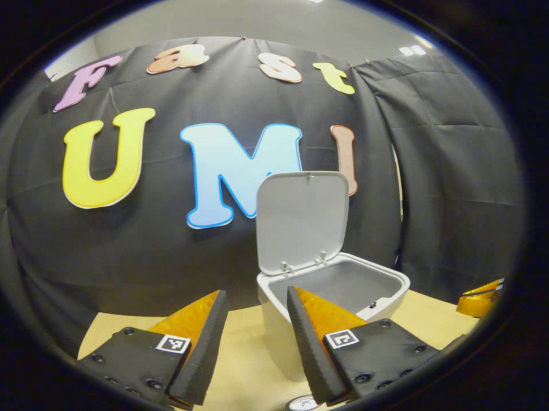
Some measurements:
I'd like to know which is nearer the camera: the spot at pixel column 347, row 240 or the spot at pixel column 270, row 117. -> the spot at pixel column 270, row 117
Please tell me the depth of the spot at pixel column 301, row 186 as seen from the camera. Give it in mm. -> 329 millimetres
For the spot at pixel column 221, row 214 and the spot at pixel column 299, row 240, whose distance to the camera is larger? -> the spot at pixel column 221, row 214
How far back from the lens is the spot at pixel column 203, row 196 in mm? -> 466 millimetres
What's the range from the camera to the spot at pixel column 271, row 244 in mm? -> 321 millimetres
